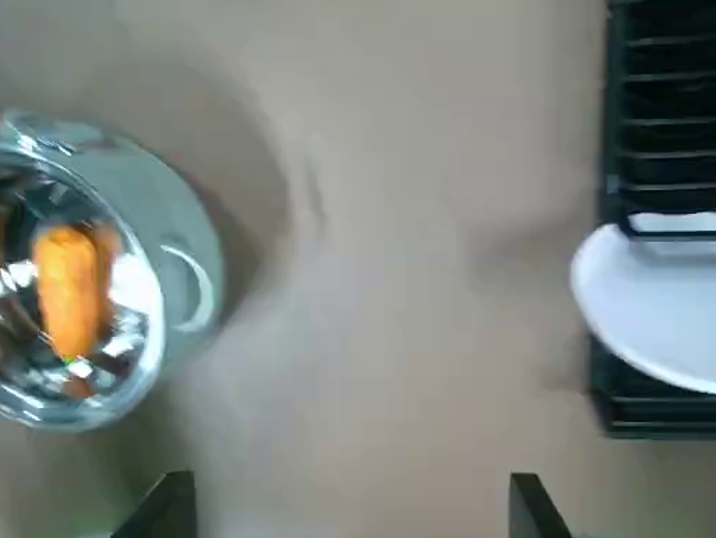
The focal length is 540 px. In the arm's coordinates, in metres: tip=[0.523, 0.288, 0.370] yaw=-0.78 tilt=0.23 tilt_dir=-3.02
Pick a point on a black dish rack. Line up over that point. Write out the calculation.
Black dish rack: pixel (701, 24)
Going straight down, the gripper lands at: (433, 232)
Error right in the image ≈ 0.199 m
Error up in the image ≈ 0.167 m
Image right, in the arm's axes = (cos(yaw), sin(yaw)) = (cos(-0.78), sin(-0.78)) = (0.711, -0.703)
Image up, in the arm's axes = (-sin(yaw), cos(yaw)) = (0.703, 0.711)
Move = error right * image right + error up * image up = 0.199 * (0.711, -0.703) + 0.167 * (0.703, 0.711) = (0.259, -0.021) m
Goal = tip + move = (0.523, 0.288) + (0.259, -0.021) = (0.782, 0.267) m
Length of the move = sqrt(0.259^2 + (-0.021)^2) = 0.260 m
Lined up already (within 0.02 m)? 0.260 >= 0.02, so no
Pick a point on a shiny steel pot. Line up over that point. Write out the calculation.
Shiny steel pot: pixel (87, 171)
Going straight down, the gripper lands at: (433, 232)
Error right in the image ≈ -0.258 m
Error up in the image ≈ 0.066 m
Image right, in the arm's axes = (cos(yaw), sin(yaw)) = (cos(-0.78), sin(-0.78)) = (0.711, -0.703)
Image up, in the arm's axes = (-sin(yaw), cos(yaw)) = (0.703, 0.711)
Move = error right * image right + error up * image up = -0.258 * (0.711, -0.703) + 0.066 * (0.703, 0.711) = (-0.137, 0.228) m
Goal = tip + move = (0.523, 0.288) + (-0.137, 0.228) = (0.386, 0.516) m
Length of the move = sqrt((-0.137)^2 + 0.228^2) = 0.266 m
Lined up already (within 0.02 m)? 0.266 >= 0.02, so no
